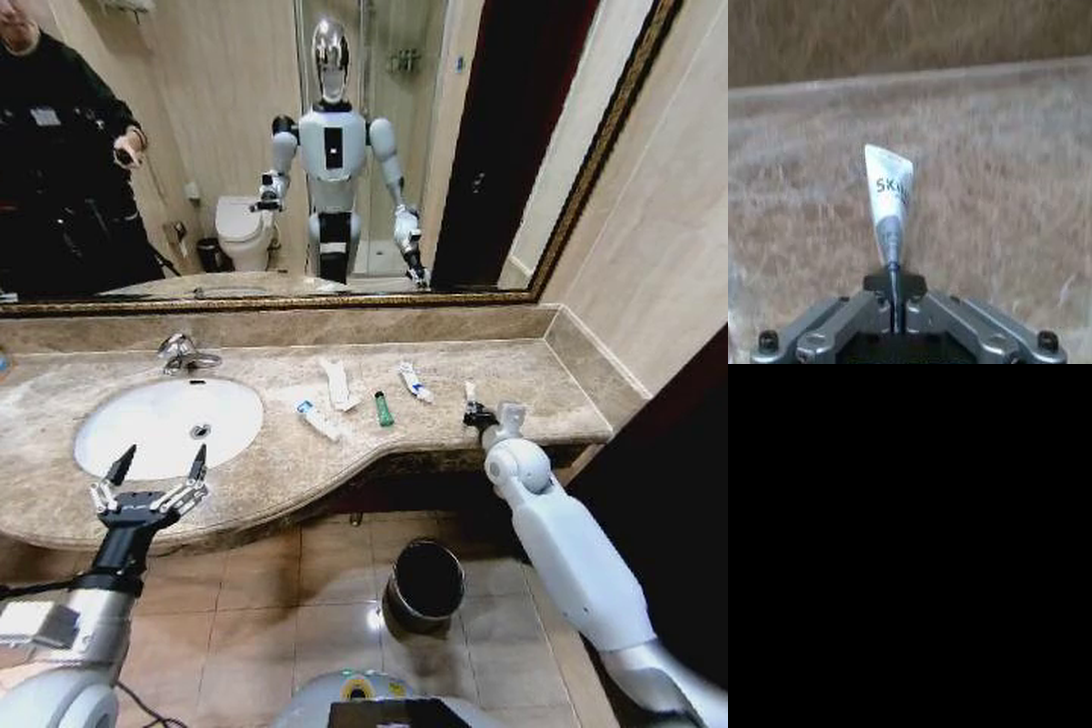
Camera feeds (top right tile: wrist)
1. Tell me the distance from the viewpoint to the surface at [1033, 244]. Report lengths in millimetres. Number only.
306
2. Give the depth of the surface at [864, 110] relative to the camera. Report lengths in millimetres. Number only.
427
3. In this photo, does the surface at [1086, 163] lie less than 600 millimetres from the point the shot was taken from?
yes
